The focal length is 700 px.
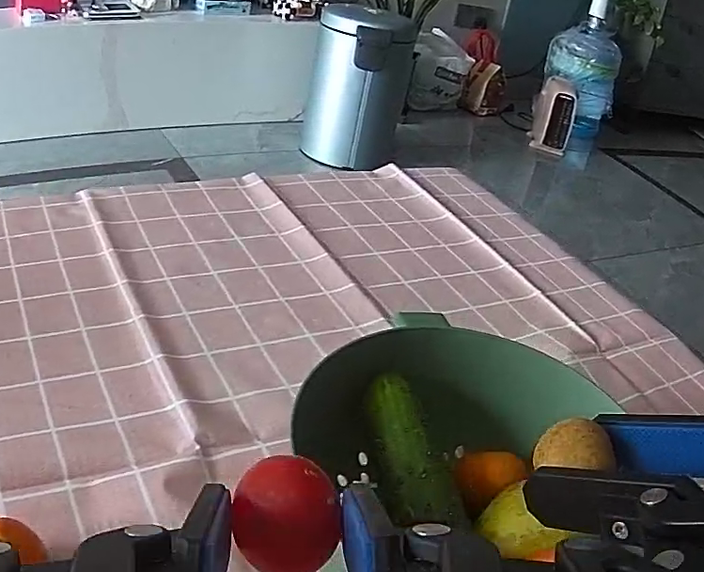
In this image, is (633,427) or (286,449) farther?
(286,449)

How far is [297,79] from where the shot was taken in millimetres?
1969

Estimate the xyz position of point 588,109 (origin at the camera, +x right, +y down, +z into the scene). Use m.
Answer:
(0.877, -0.654, 2.434)

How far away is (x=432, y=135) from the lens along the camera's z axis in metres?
2.160

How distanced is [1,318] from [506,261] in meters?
0.443

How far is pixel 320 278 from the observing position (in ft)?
1.873

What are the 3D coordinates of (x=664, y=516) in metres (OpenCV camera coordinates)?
(0.070, 0.049, 0.138)

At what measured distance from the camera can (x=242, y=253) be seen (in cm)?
57.9

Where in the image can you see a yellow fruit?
[516, 521]

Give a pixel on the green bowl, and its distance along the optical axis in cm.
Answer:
(478, 366), 40.5 cm

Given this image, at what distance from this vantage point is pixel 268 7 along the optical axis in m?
1.914

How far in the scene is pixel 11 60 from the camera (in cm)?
150.0

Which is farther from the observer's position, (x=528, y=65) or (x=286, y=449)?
(x=528, y=65)

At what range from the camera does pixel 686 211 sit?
215.1 centimetres

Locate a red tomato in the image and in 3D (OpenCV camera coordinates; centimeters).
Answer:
(288, 516), at (-1.3, 4.8, 14.1)

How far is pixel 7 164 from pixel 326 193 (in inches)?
45.06

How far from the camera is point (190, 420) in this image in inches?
15.76

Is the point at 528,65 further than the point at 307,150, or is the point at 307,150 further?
the point at 528,65

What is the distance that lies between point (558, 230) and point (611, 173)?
657mm

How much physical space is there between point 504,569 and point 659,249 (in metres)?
1.916
